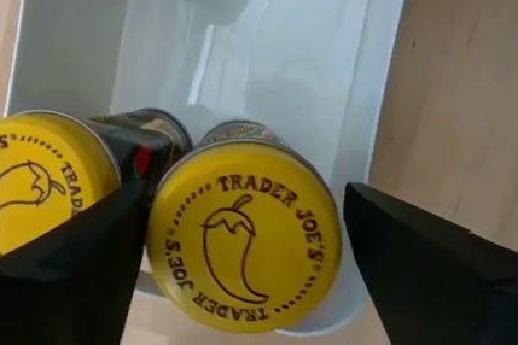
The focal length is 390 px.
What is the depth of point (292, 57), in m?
0.199
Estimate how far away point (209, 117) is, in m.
0.207
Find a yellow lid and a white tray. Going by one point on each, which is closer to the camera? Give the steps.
Yellow lid: at (244, 244), depth ≈ 9.0 cm
White tray: at (259, 44), depth ≈ 20.1 cm
Depths: 9.0 < 20.1
Closer to the camera: yellow lid
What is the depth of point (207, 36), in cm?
20.5
